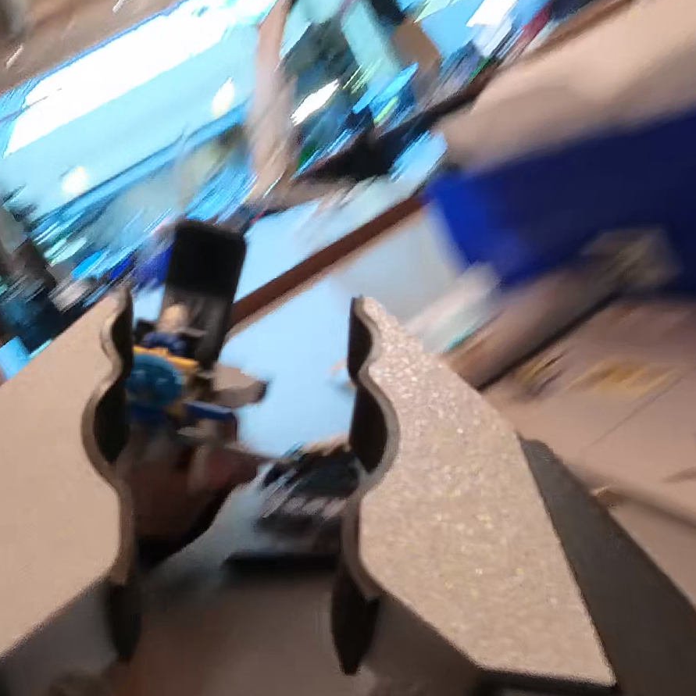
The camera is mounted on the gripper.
Looking at this photo, is the assembly at x=163, y=381 or the spot at pixel x=217, y=679 farther from where the picture was taken? -> spot at pixel x=217, y=679
Depth reading at the spot at pixel x=83, y=535, in mm? Just the number. -> 71
In terms of distance from the camera, does the spot at pixel x=656, y=584 exceed the spot at pixel x=679, y=273? Write 1 for yes and 0 for no. -> 0
Quick one: depth of the spot at pixel x=680, y=67, in mm? Just the number. -> 274
distance camera the spot at pixel x=162, y=651
[mm] Just the number. -> 285
Tell me the distance between the camera and the spot at pixel x=600, y=619. [mm] Just the number. -> 72
